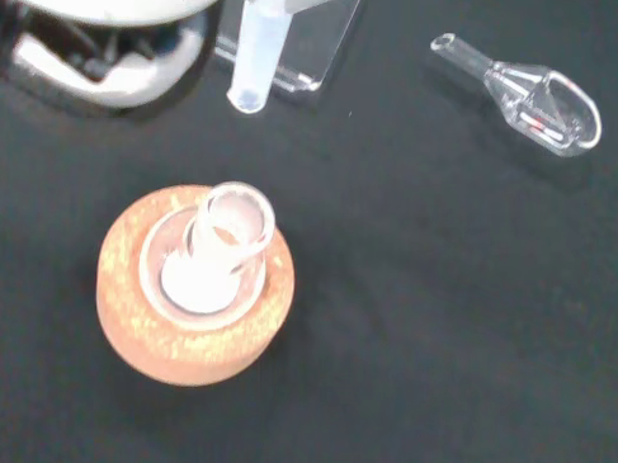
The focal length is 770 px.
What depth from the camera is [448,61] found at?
0.44 metres

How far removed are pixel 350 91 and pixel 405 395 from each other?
0.16 meters

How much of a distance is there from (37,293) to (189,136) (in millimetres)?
103

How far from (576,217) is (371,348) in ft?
0.49

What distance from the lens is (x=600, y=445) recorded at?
36.5 centimetres

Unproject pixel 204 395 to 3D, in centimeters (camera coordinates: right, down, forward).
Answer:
(-4.4, 6.9, 32.5)

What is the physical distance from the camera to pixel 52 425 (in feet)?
1.00

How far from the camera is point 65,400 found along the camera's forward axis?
310 millimetres

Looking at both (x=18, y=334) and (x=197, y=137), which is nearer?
(x=18, y=334)

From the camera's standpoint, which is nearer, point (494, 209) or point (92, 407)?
point (92, 407)

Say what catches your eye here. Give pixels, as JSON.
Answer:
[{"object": "cork ring", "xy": [140, 319]}, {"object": "flask", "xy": [225, 239]}, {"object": "glass scoop", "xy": [539, 103]}]

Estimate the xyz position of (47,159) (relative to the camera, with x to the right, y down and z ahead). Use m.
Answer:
(-0.115, -0.032, 0.352)

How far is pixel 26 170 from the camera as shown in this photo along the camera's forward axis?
0.35m

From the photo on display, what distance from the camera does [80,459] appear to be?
0.30 metres

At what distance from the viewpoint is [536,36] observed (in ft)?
1.55

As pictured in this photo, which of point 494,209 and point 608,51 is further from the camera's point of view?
point 608,51

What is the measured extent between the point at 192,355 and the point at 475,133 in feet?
0.71

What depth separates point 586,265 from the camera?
40.8cm
